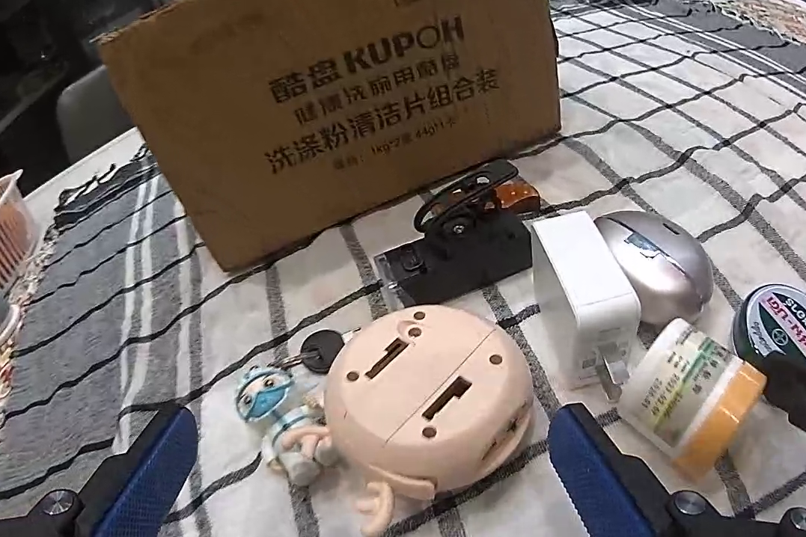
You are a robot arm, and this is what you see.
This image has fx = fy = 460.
bigger irl out of the pink round gadget and the cardboard box at column 353, row 71: the cardboard box
Given the location of the pink round gadget at column 428, row 392, the move that brings the cardboard box at column 353, row 71 there in camera terms is 1 in right, 5 in down and 3 in back.
